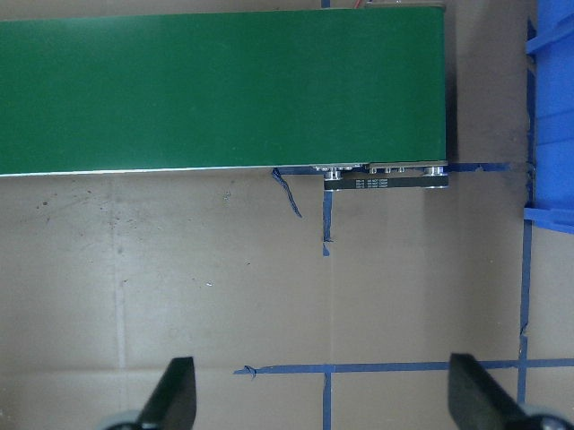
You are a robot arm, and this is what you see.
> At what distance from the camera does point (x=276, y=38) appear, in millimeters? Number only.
408
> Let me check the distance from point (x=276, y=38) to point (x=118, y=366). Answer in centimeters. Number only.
41.5
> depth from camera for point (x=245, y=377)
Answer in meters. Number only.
0.503
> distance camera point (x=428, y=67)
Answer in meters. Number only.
0.412
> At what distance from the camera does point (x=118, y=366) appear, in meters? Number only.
0.501
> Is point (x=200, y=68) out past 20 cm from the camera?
yes
